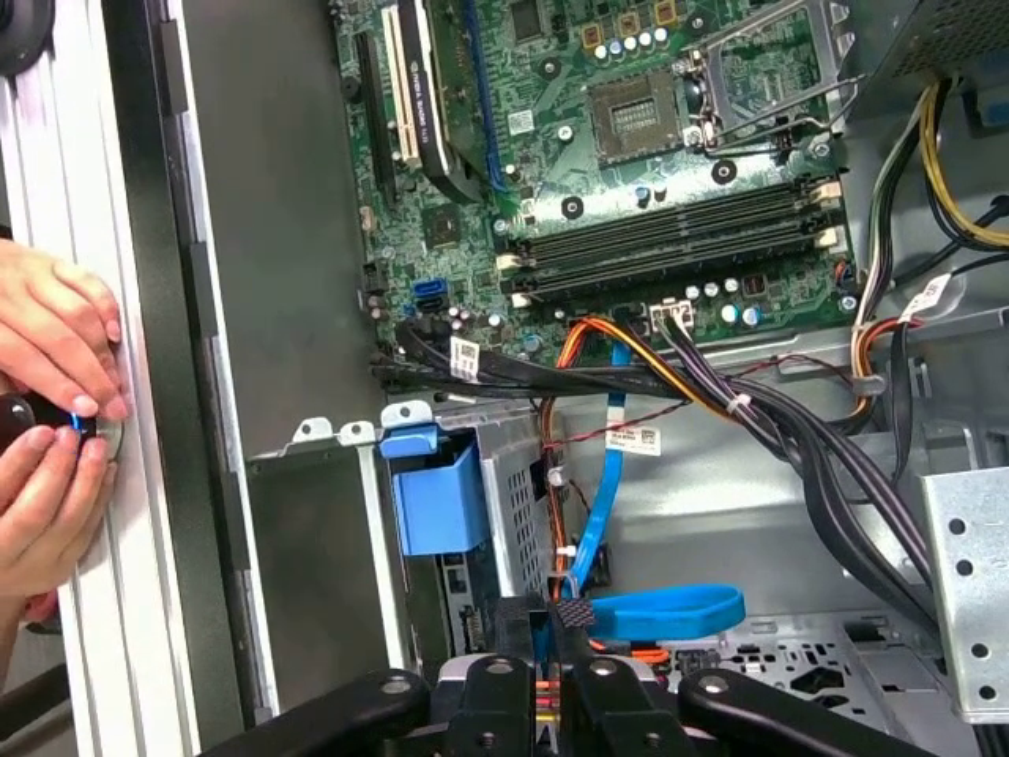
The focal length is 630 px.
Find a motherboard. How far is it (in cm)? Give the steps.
Pixel: (569, 158)
Opposite edges: (358, 187), (836, 154)
Span in pixels = sqrt((836 - 358)^2 + (187 - 154)^2) = 479 px
Real span ≈ 24.7 cm
Distance = focal length * real span / span in pixels = 630 * 24.7 / 479 = 32.5 cm
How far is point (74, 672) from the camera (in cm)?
44.5
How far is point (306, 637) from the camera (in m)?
0.248
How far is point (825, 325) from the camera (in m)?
0.296
